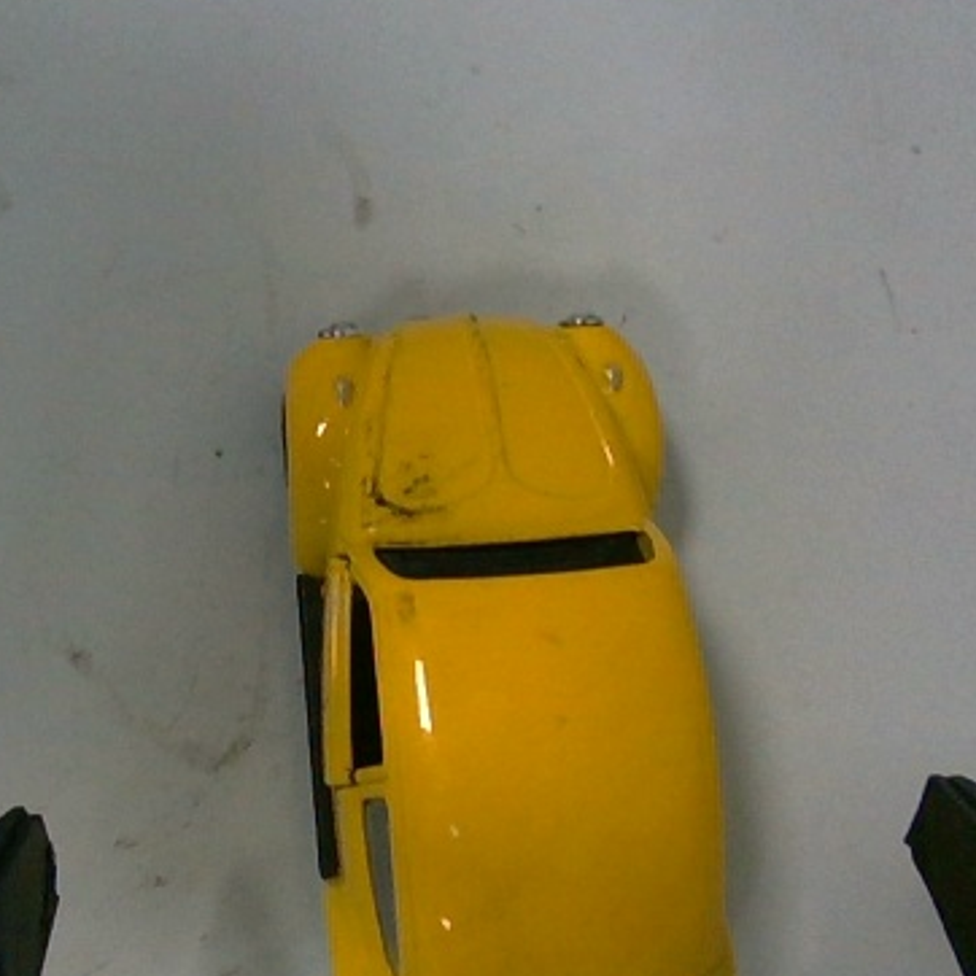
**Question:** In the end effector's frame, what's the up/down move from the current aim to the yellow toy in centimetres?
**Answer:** It's 1.0 cm up.

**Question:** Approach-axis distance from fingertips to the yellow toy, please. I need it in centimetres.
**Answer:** Roughly 1.0 cm ahead of the tips.

